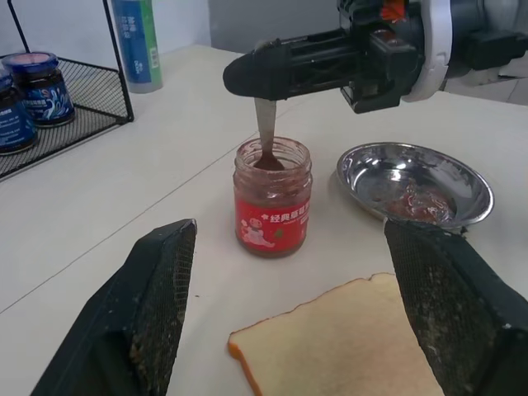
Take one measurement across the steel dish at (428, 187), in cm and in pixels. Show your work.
Physical size ≈ 13.7 cm
Endpoints: (336, 167), (493, 201)
Size in the image = √((493 - 336)² + (201 - 167)²) = 161 px
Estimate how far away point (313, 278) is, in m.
0.238
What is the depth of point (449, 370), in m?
0.069
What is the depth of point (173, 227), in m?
0.092
